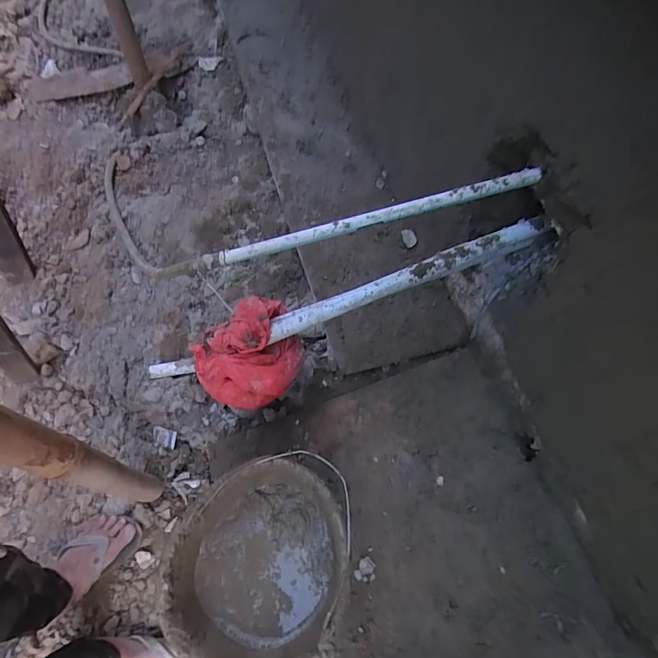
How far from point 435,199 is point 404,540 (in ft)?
2.00

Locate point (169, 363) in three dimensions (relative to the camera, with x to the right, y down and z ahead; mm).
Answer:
(-373, 82, 981)

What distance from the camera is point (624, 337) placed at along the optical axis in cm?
53.2

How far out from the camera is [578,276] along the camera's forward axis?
0.57m

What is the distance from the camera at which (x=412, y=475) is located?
32.66 inches

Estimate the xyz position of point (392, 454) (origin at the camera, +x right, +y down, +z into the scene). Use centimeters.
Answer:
(13.0, 25.5, 85.2)

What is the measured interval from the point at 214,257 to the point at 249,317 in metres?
0.11

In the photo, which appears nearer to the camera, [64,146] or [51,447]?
[51,447]

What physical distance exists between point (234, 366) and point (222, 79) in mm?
1139

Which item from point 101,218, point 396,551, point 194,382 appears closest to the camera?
point 396,551

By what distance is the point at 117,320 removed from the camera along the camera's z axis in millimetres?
1042

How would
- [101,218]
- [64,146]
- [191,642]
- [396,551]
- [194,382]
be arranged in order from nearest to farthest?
1. [191,642]
2. [396,551]
3. [194,382]
4. [101,218]
5. [64,146]

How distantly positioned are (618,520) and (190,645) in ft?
2.14

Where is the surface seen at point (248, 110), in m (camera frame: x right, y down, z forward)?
(-0.251, -0.678, 1.302)

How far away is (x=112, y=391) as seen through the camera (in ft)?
3.25

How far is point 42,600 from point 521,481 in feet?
2.96

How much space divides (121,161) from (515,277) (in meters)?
1.22

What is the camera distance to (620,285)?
522 mm

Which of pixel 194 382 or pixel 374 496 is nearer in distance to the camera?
pixel 374 496

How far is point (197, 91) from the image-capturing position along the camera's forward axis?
4.700 feet

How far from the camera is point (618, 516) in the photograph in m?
0.62

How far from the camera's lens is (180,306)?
41.22 inches

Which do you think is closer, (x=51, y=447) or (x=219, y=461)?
(x=51, y=447)
